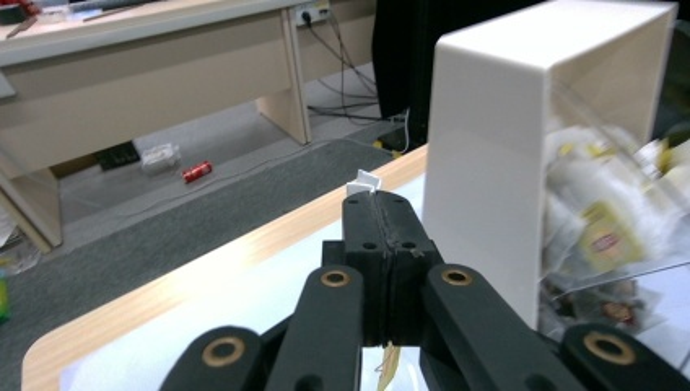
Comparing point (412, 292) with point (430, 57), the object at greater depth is point (430, 57).
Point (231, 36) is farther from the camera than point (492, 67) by 121.6 cm.
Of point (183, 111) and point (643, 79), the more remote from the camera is point (183, 111).
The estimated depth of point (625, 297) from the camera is 26.8 cm.
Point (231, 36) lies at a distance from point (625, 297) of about 148.1 cm.
